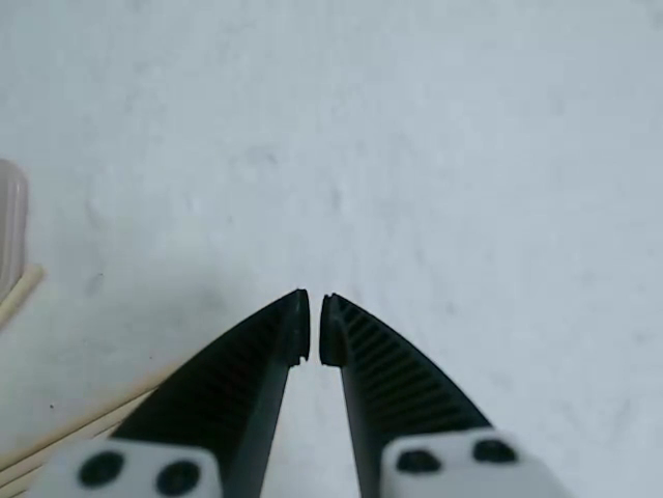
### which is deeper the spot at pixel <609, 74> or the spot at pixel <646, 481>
spot at pixel <609, 74>

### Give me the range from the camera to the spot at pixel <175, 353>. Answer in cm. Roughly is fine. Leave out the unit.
20

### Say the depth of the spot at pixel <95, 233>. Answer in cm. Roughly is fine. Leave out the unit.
21

